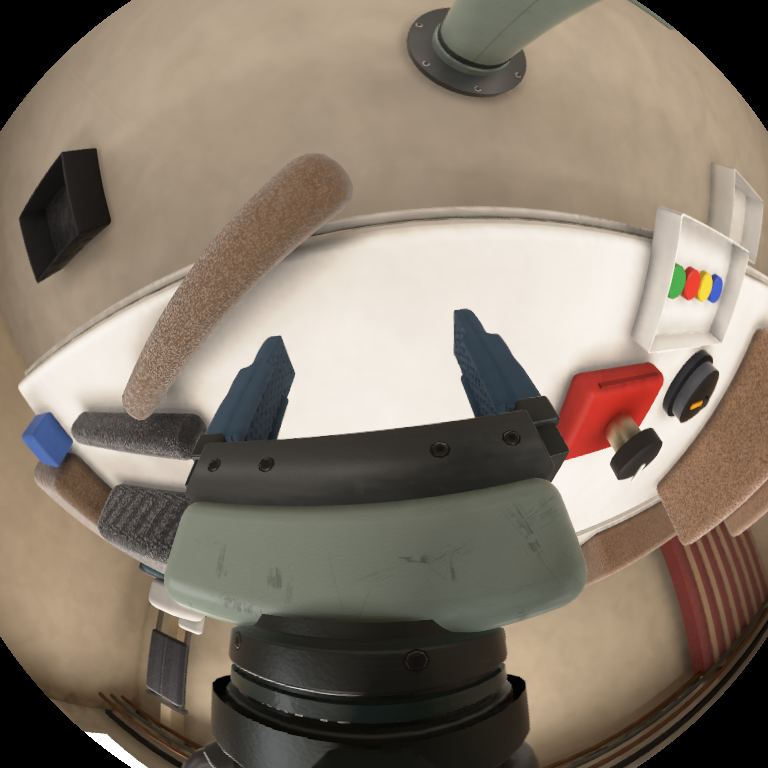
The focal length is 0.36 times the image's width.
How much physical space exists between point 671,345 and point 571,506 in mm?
682

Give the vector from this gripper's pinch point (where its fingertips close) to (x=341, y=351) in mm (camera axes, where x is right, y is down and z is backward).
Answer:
(-43, -17, -182)

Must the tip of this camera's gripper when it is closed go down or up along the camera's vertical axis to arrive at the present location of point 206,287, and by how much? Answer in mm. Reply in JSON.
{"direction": "up", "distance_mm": 59}

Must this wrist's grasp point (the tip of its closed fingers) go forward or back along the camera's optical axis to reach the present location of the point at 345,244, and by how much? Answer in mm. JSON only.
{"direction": "forward", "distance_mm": 103}

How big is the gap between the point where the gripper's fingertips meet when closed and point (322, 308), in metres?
0.169

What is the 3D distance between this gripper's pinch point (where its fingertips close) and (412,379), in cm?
21.9

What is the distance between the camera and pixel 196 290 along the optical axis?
193 mm

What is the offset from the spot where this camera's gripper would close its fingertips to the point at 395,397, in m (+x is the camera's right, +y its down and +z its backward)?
(0.024, 0.042, -0.232)

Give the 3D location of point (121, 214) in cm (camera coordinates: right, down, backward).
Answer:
(-132.8, -85.7, -75.0)

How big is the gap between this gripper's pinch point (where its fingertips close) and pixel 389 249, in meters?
0.156

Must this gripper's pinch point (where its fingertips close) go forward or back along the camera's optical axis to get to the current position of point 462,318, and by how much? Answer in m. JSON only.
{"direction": "back", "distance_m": 0.021}

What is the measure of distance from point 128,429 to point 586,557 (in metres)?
2.914

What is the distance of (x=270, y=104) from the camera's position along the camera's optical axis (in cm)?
60.9

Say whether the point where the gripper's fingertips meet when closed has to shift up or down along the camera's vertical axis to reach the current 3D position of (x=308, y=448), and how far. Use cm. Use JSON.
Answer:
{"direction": "down", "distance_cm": 3.9}

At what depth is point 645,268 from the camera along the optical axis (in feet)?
0.816

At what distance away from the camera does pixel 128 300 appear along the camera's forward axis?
312mm

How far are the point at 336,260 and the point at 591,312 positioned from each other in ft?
1.116

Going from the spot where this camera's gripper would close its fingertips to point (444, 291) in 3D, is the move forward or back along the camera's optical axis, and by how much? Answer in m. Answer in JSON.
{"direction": "forward", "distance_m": 0.137}

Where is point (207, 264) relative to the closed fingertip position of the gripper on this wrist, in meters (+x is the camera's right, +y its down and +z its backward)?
(-0.138, -0.076, -0.031)

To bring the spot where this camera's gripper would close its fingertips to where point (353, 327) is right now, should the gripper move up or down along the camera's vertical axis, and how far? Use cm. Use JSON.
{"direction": "up", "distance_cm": 4.2}
